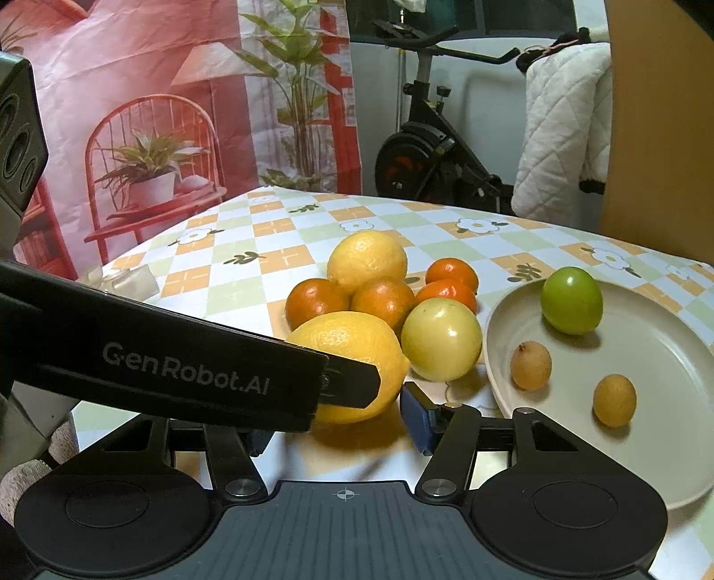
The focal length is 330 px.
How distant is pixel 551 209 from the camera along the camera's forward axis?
663mm

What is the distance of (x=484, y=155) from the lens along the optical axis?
4.048 feet

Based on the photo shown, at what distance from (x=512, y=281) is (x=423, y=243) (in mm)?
113

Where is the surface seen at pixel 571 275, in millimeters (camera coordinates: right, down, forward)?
(155, -25, 189)

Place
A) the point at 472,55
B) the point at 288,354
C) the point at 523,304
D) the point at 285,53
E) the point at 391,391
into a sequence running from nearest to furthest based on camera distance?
the point at 288,354 → the point at 391,391 → the point at 523,304 → the point at 285,53 → the point at 472,55

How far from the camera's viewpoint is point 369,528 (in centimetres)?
4.8

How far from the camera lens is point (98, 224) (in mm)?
756

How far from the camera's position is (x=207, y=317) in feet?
0.888

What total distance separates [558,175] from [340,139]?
2.426 feet

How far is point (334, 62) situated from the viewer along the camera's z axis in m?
0.899

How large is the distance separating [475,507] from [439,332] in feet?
0.426

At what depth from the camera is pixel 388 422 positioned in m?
0.172

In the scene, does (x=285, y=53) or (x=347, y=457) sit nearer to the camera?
(x=347, y=457)

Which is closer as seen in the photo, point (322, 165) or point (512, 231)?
point (512, 231)

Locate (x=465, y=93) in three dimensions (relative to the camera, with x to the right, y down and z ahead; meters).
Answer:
(0.525, -0.957, 1.158)

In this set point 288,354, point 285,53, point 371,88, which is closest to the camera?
point 288,354

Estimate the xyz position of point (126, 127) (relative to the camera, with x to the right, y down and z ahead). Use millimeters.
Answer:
(-606, -516, 677)

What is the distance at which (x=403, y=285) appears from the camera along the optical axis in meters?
0.215

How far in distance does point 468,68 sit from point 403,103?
407 mm

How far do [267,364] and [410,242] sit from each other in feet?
1.036

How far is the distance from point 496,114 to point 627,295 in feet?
4.147

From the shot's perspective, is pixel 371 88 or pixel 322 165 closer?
pixel 322 165

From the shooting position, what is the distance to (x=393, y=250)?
24.1 centimetres
